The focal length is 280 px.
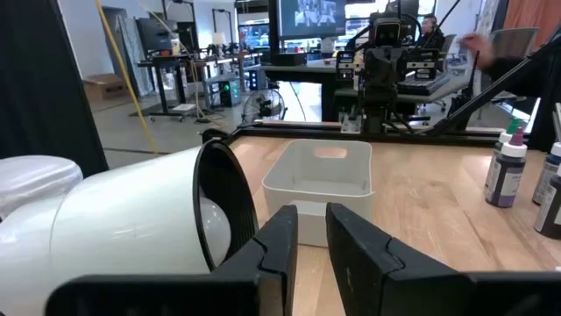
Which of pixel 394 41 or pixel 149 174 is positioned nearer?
pixel 149 174

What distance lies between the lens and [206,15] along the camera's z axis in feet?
14.192

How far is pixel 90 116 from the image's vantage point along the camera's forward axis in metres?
2.120

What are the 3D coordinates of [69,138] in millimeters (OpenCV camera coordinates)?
(-1505, -161, 1988)

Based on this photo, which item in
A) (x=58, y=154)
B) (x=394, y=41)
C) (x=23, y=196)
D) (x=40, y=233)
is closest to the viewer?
(x=40, y=233)

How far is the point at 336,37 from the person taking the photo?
58.06 inches

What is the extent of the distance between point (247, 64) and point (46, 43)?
10.010ft

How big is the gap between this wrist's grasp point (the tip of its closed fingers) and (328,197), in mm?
218

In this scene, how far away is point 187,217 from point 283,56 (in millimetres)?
1182

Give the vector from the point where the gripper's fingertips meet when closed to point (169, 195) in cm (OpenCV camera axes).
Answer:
(-7.2, 0.0, 4.5)

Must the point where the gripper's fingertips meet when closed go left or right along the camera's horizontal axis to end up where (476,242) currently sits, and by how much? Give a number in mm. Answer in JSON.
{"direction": "right", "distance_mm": 231}

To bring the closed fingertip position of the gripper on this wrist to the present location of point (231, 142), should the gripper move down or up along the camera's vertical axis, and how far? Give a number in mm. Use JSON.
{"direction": "up", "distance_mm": 68}

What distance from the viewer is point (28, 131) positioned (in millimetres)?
1758

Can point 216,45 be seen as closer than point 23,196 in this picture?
No

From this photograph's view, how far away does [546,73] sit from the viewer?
58.7cm

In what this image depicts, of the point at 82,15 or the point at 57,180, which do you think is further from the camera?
the point at 82,15

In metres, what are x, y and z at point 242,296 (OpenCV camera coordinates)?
(-0.005, 0.017, 0.036)

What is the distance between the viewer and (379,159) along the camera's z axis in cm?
60.2

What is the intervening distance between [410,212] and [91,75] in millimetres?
5458

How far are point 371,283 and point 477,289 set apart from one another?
0.107 ft

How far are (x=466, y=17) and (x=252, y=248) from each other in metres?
4.506

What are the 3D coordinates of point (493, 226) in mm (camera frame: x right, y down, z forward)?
(283, 87, 379)

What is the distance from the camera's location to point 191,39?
4.031 m

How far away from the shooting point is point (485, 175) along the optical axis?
0.517 metres

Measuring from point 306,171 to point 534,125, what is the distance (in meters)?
0.519

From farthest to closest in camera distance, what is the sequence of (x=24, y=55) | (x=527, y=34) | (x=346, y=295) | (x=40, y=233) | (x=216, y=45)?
(x=216, y=45), (x=527, y=34), (x=24, y=55), (x=40, y=233), (x=346, y=295)

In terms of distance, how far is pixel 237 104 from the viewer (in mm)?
4513
